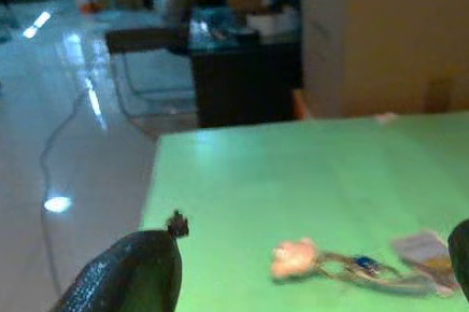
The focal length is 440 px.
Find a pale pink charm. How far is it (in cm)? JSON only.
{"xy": [295, 258], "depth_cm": 37.6}
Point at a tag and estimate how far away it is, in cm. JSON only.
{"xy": [424, 251], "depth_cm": 38.7}
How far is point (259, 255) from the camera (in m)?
0.393
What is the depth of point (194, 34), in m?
1.090
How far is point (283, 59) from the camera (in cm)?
97.4
